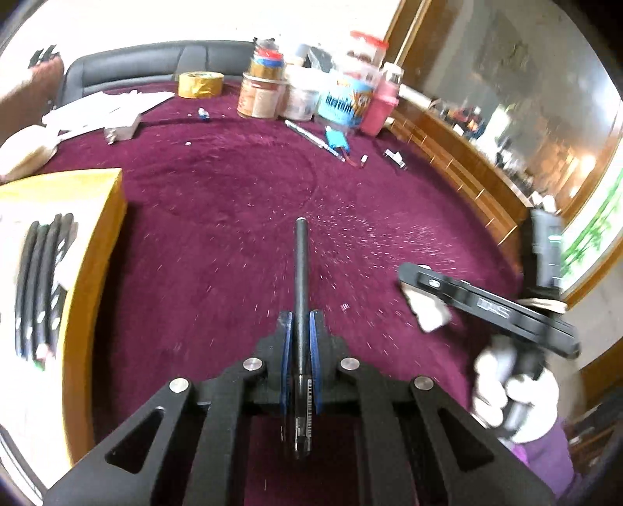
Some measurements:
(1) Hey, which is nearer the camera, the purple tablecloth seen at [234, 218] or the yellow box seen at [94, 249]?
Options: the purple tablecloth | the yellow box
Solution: the yellow box
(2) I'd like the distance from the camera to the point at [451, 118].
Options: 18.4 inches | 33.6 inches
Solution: 33.6 inches
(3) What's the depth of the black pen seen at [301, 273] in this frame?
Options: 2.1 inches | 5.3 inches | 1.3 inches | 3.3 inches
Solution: 5.3 inches
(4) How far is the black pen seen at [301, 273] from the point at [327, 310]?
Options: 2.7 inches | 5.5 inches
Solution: 2.7 inches
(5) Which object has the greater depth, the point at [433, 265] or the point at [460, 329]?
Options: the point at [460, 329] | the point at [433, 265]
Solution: the point at [433, 265]
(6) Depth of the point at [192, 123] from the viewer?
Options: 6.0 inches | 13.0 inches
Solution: 13.0 inches
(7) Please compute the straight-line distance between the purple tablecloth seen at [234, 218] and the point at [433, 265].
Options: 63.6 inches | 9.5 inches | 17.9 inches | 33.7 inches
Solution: 9.5 inches
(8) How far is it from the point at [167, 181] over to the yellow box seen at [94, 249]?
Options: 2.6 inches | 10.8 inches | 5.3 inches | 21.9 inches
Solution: 5.3 inches
